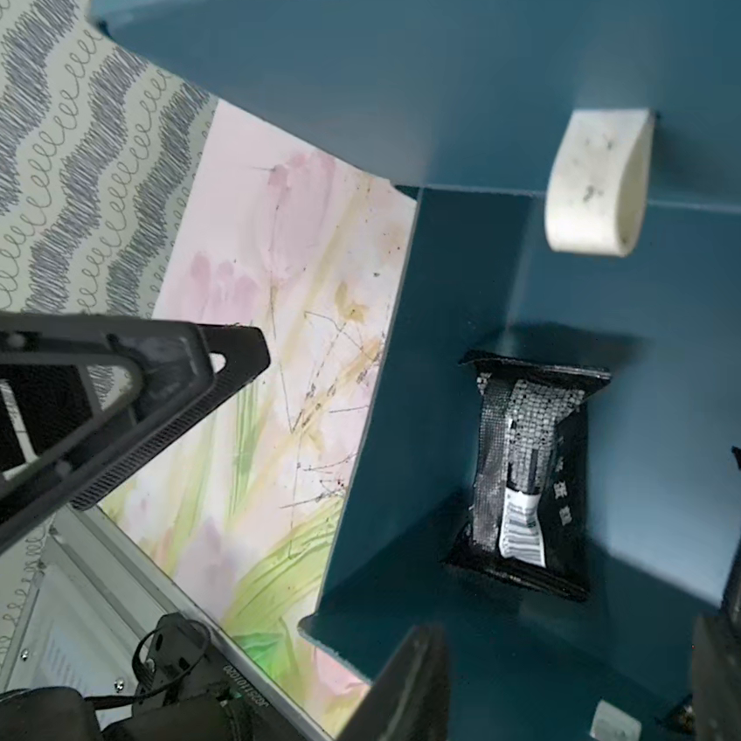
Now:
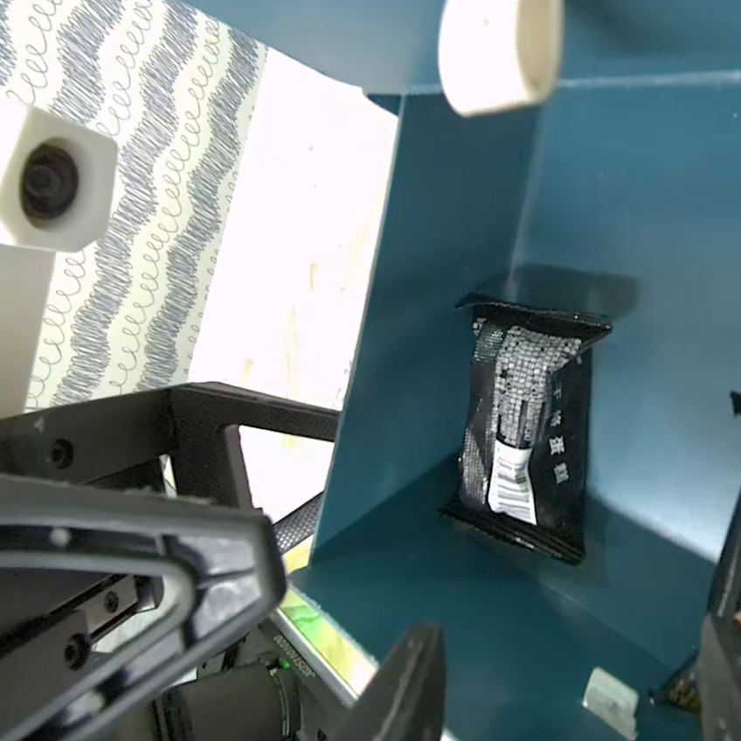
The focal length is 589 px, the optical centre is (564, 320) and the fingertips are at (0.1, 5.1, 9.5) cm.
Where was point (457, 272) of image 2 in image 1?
[459, 326]
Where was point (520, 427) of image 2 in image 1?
[531, 474]
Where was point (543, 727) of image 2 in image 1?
out of view
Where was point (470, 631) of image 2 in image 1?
[479, 673]
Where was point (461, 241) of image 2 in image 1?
[463, 299]
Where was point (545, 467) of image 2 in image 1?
[552, 511]
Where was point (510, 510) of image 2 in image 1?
[520, 554]
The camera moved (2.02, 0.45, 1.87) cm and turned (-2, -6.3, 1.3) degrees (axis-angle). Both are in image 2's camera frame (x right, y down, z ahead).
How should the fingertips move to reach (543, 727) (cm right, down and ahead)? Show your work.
Match in image 1: out of view, so can't triangulate
Depth by eye: about 14.5 cm
Right of the camera: about -0.5 cm
Down from the camera: about 9.4 cm
Offset = (right, down, depth) - fingertips = (-0.5, 9.4, 14.5) - (0.1, 5.1, 9.5) = (-0.6, 4.3, 5.0) cm
Would the fingertips close on that exact spot? no
